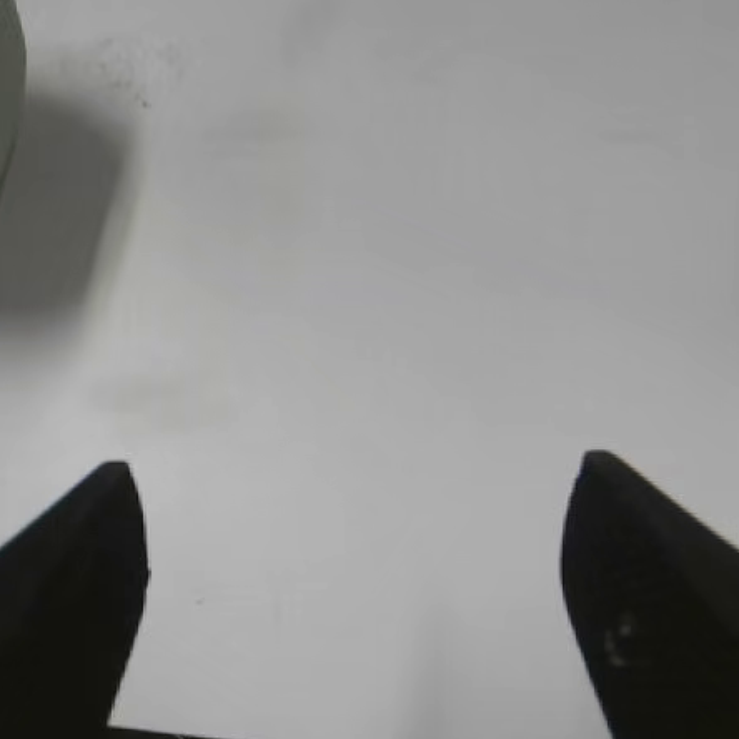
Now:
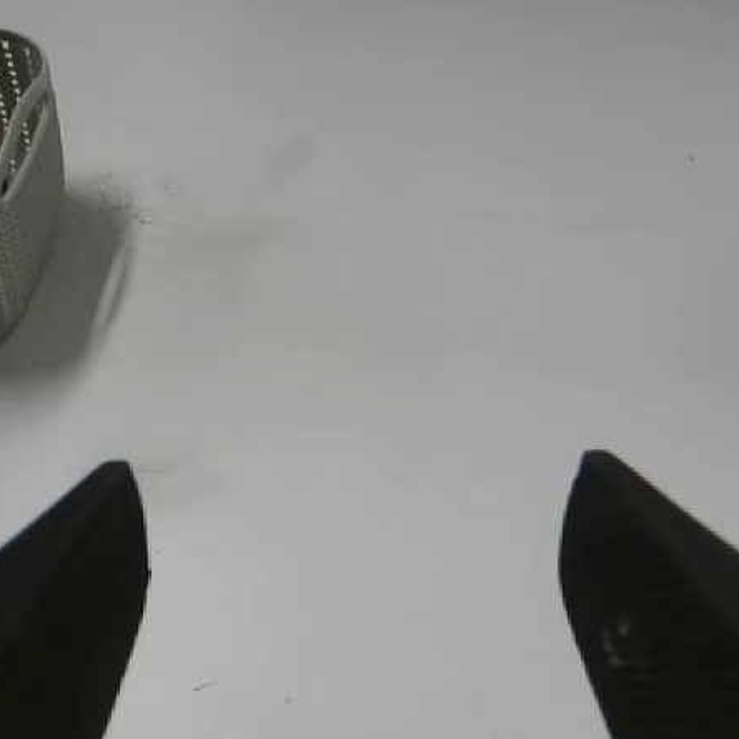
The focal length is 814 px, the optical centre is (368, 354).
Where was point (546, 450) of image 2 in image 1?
[535, 397]
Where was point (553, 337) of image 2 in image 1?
[560, 271]
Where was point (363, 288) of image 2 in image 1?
[373, 202]
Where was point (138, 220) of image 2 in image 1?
[140, 102]
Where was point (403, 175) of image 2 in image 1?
[427, 56]
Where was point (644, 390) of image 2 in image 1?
[641, 337]
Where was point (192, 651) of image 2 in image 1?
[195, 575]
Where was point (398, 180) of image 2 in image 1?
[421, 62]
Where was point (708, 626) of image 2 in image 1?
on the gripper
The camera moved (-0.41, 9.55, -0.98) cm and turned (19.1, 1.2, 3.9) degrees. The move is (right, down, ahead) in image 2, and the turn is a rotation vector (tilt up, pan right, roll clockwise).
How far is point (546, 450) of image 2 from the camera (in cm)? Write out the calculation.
In image 1: (535, 397)
Lens distortion: small
Corrected for the turn = (535, 397) rotated by (-19.1, -1.2, -3.9) degrees = (541, 672)
Parallax in y = 672 - 450 = 222 px
Pixels from centre = 672 - 354 = 318 px
Depth = (focal length * move down - pixels from centre * move ahead) / parallax = (814 * 9.55 - 318 * (-0.98)) / 222 = (7773.7 - (-311.64)) / 222 = 8085.34 / 222 = 36.4 cm
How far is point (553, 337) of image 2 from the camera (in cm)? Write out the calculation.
In image 1: (560, 271)
Lens distortion: small
Corrected for the turn = (560, 271) rotated by (-19.1, -1.2, -3.9) degrees = (549, 533)
Parallax in y = 533 - 337 = 196 px
Pixels from centre = 533 - 354 = 179 px
Depth = (focal length * move down - pixels from centre * move ahead) / parallax = (814 * 9.55 - 179 * (-0.98)) / 196 = (7773.7 - (-175.42)) / 196 = 7949.12 / 196 = 40.6 cm
